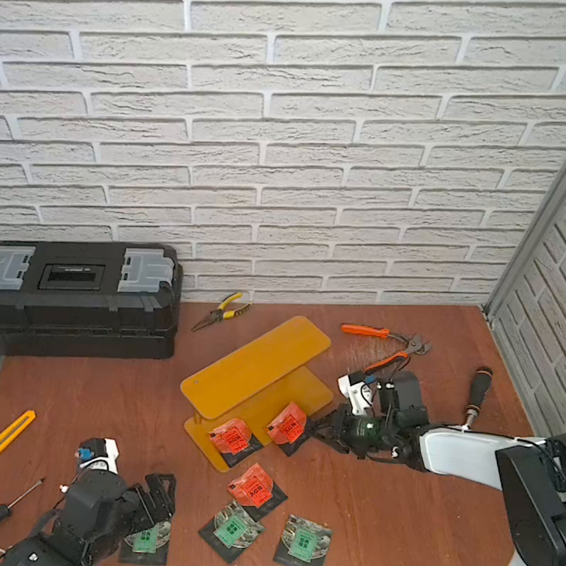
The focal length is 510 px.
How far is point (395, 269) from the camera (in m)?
1.200
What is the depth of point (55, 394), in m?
1.070
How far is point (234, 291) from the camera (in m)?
1.242
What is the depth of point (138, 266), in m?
1.053
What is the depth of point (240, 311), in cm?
120.7
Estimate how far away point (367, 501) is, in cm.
92.8
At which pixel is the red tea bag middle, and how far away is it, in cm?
(254, 490), 93.3 cm
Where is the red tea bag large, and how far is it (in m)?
(232, 439), 0.988 m
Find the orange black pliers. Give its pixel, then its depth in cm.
(415, 345), 114.8 cm
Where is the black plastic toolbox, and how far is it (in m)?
(28, 301), 1.000 m
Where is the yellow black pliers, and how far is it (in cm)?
(221, 313), 120.4 cm
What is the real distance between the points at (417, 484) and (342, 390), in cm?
22.7
